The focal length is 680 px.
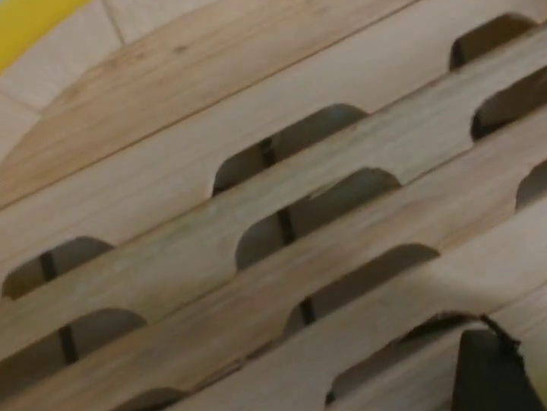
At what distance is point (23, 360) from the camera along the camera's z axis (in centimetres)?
11.7

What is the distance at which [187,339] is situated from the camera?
11.8cm

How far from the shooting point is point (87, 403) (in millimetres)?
115

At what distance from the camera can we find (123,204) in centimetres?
12.0

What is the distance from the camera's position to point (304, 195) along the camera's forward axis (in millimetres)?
124

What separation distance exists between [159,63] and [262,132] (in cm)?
2.1

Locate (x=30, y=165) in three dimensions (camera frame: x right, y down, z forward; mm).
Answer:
(-40, -7, 118)

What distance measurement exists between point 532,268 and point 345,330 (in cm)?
3.7

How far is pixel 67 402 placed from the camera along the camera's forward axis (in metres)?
0.12

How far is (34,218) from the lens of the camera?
118 mm

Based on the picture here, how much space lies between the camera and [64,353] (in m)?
0.12

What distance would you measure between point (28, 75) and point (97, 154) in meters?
0.02

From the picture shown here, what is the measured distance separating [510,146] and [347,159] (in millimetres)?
31

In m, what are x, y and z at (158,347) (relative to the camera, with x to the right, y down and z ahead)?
(-0.019, 0.024, 0.117)

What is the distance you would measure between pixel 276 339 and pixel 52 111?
5.4 centimetres

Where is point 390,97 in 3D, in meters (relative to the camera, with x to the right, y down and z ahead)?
(0.022, -0.020, 0.128)

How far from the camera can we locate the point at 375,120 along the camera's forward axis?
127 millimetres
